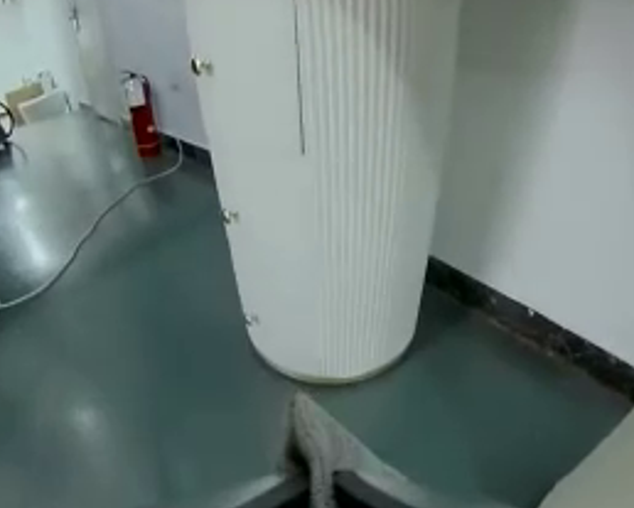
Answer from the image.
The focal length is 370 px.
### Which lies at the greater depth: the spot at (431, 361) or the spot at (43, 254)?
the spot at (43, 254)

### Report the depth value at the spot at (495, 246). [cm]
approximately 80.1 centimeters

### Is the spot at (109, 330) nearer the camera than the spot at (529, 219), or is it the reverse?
the spot at (529, 219)

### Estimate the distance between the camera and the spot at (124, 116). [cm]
approximately 253.8 centimeters

